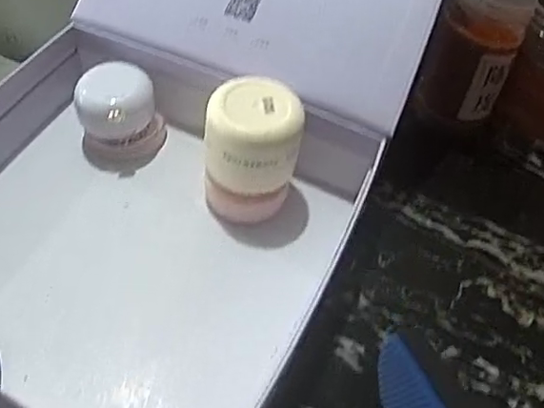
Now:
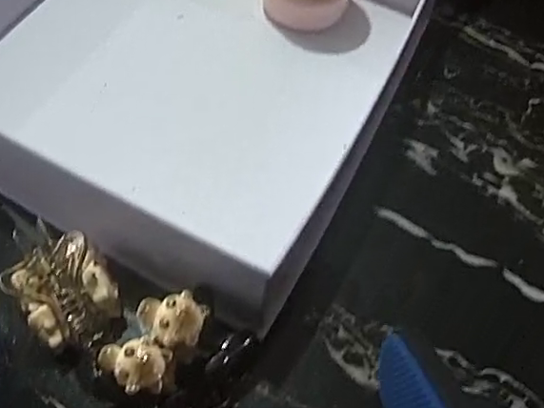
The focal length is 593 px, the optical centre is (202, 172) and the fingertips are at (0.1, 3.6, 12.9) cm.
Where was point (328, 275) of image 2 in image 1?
out of view
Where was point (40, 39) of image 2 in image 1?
out of view
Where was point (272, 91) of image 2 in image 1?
[210, 294]
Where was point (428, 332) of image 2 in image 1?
out of view
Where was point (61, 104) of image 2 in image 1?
[9, 304]
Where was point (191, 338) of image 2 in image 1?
out of view
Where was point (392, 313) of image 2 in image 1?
out of view
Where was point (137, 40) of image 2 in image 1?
[83, 233]
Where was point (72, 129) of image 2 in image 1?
[21, 335]
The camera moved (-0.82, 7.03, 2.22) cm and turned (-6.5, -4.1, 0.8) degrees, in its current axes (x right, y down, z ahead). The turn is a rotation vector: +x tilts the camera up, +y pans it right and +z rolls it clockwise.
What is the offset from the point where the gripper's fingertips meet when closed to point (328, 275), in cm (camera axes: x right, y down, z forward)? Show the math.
In image 1: out of view, so can't triangulate
Depth ≈ 24.9 cm
Right of the camera = (x − centre x) × depth ÷ focal length = (328 − 202) × 24.9 ÷ 593 = 5.3 cm
Down from the camera = (y − centre y) × depth ÷ focal length = (275 − 172) × 24.9 ÷ 593 = 4.3 cm
Offset = (right, down, depth) − fingertips = (5.3, 4.3, 24.9) − (0.1, 3.6, 12.9) = (5.2, 0.7, 12.0) cm
Would the fingertips close on that exact spot? no
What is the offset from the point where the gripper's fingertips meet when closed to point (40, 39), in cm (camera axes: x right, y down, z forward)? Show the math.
In image 1: out of view, so can't triangulate
Depth ≈ 34.0 cm
Right of the camera ≈ -9.7 cm
Down from the camera ≈ -8.0 cm
Offset = (right, down, depth) − fingertips = (-9.7, -8.0, 34.0) − (0.1, 3.6, 12.9) = (-9.8, -11.6, 21.1) cm
Would the fingertips close on that exact spot? no
